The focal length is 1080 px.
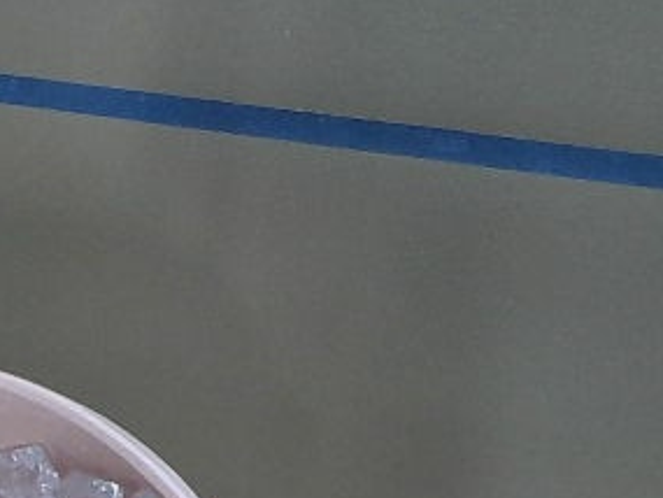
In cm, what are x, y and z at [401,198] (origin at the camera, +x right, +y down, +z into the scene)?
(2.2, -1.6, 34.4)

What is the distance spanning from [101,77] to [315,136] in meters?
0.075

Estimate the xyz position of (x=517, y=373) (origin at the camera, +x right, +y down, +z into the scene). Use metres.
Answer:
(0.056, 0.038, 0.339)

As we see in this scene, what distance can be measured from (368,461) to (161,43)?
0.151 m

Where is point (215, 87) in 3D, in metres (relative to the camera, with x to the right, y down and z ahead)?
(-0.038, -0.053, 0.350)

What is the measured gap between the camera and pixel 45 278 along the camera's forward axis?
0.350 m

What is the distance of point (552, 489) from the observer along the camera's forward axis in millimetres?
337

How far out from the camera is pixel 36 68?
13.96 inches

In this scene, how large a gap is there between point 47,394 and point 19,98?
0.435 feet

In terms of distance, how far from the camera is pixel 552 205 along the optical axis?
1.118ft

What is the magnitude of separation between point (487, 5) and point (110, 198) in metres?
0.137

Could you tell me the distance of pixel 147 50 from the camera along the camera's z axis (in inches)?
13.86

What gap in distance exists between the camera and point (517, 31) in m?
0.344

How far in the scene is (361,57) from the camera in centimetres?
34.7

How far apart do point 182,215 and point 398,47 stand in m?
0.088

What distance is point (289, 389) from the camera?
343 mm

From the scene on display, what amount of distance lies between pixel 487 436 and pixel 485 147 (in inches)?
3.50

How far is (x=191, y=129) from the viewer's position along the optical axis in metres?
0.350
